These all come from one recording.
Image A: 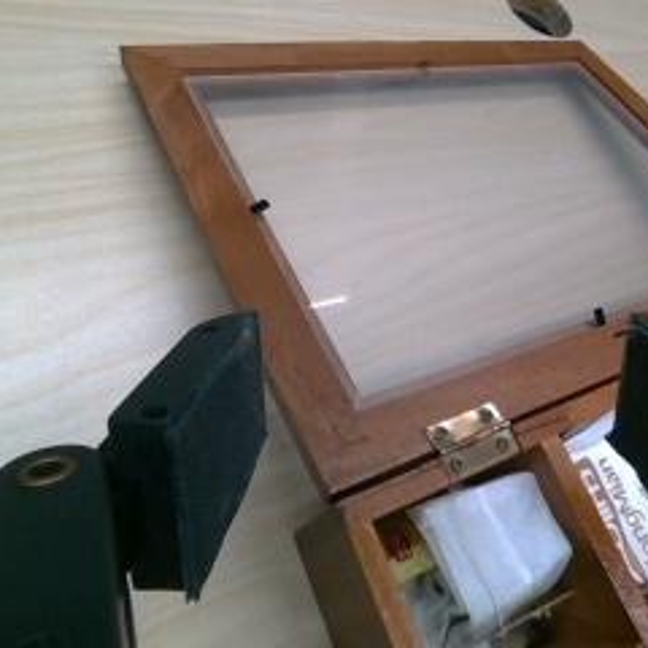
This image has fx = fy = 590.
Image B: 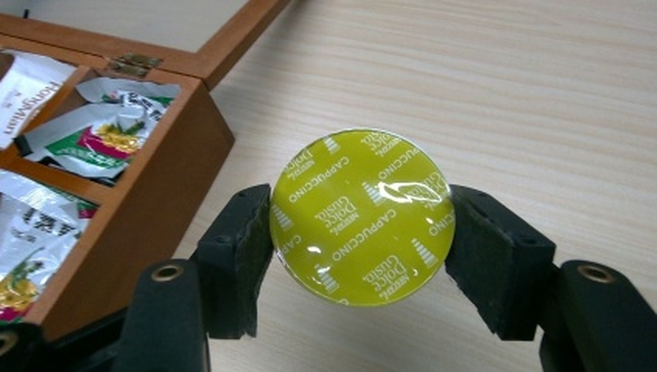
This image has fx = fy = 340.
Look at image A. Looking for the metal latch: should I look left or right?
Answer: right
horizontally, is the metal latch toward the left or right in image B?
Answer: left
